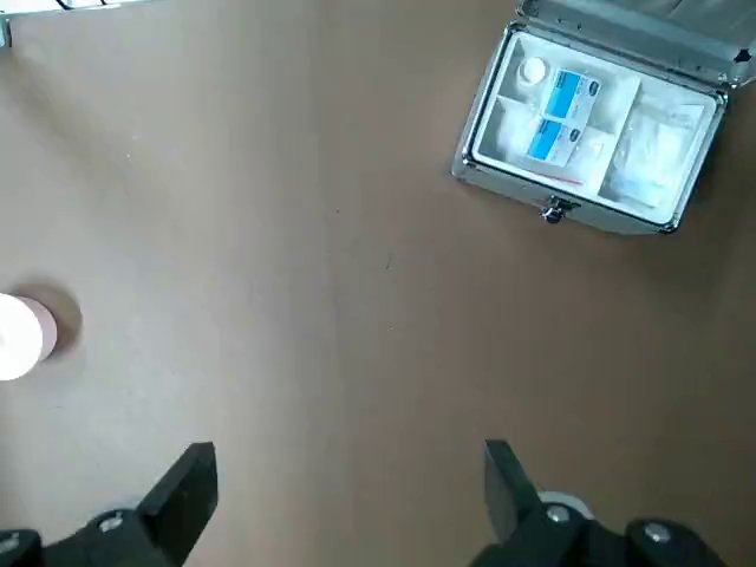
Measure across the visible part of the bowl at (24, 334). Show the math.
Actual size ≈ 10.2 cm
Opposite edges: (28, 298), (28, 371)
Apparent size = 371 - 298 = 73 px
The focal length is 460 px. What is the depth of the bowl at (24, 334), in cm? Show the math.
Depth = focal length · actual size / apparent size = 460 · 10.2 / 73 = 64.3 cm
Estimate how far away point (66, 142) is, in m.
0.63
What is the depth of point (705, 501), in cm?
63.3
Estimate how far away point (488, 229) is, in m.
0.61
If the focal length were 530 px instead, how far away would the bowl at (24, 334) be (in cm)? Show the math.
Depth = focal length · actual size / apparent size = 530 · 10.2 / 73 = 74.1 cm
